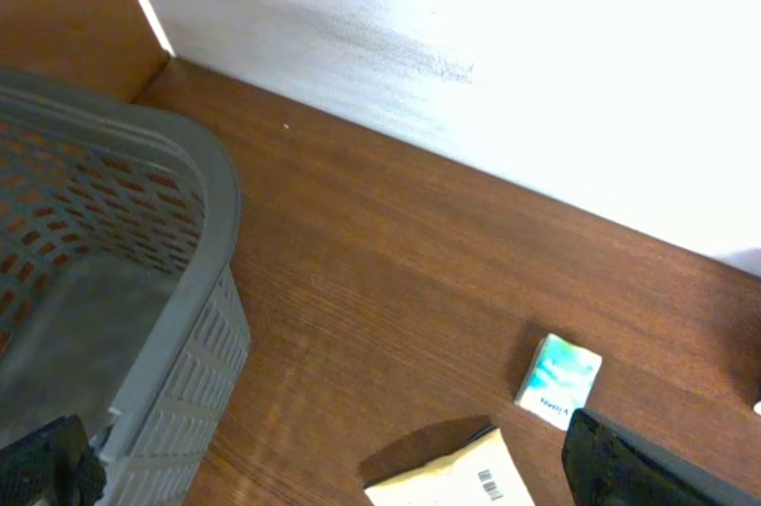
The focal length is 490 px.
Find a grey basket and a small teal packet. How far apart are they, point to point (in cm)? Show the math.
Grey basket: at (46, 195), depth ~ 43.0 cm
Small teal packet: at (565, 365), depth ~ 45.9 cm
Offset in the image plane ~ 50.3 cm
Depth offset = 45.9 - 43.0 = 2.9 cm
Distance = sqrt(offset in the image plane**2 + depth offset**2) = sqrt(50.3**2 + 2.9**2) = 50.4 cm
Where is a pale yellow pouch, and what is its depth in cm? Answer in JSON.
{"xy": [459, 497], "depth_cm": 42.0}
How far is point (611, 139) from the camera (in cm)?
44.8
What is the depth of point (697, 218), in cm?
47.8
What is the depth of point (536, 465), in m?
0.452
